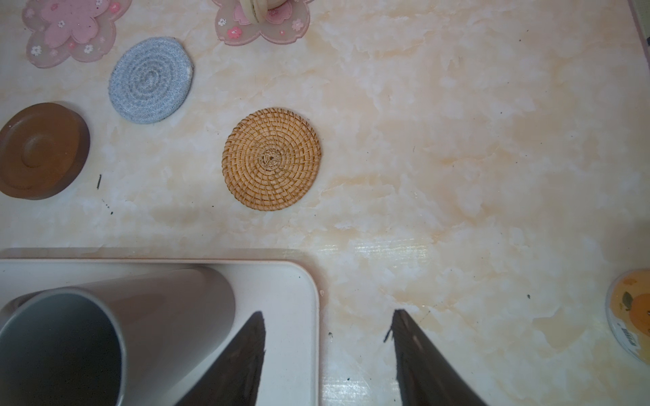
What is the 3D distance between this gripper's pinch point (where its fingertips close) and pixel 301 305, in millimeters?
134

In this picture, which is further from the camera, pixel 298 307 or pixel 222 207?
pixel 222 207

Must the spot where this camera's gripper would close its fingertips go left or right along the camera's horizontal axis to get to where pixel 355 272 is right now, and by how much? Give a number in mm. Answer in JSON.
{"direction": "right", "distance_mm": 28}

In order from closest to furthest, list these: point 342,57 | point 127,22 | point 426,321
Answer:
1. point 426,321
2. point 342,57
3. point 127,22

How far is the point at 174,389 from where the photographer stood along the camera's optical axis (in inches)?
8.33

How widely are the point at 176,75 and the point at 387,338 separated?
355 mm

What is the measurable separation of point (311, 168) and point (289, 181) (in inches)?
1.03

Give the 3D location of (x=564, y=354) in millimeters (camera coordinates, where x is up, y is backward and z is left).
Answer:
(-130, -196, -203)

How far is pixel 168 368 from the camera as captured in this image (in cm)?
13.6

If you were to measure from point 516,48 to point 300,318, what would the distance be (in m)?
0.353

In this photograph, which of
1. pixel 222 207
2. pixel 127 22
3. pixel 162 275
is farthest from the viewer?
pixel 127 22

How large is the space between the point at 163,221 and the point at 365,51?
288 mm

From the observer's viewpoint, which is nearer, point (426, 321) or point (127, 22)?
point (426, 321)

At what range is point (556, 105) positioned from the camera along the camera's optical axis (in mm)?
237

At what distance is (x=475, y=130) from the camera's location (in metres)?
0.239

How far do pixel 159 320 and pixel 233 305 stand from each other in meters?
0.086

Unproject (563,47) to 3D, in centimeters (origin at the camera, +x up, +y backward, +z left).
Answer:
(14.9, -24.8, -25.8)

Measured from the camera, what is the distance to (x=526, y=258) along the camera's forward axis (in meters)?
0.212

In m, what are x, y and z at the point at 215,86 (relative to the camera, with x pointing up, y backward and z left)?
(0.120, -0.273, 0.135)

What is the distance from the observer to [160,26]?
296mm

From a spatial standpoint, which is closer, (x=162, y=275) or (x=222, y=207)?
(x=162, y=275)

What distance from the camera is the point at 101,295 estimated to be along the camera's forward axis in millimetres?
122

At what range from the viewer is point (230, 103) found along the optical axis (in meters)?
0.267

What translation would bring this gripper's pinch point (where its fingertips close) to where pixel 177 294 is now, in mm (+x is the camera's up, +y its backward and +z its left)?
(-17, -68, 106)

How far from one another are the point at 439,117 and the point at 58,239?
434 millimetres

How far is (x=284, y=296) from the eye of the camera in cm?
21.9

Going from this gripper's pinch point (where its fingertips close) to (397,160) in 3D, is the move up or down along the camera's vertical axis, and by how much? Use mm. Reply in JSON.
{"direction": "up", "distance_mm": 82}
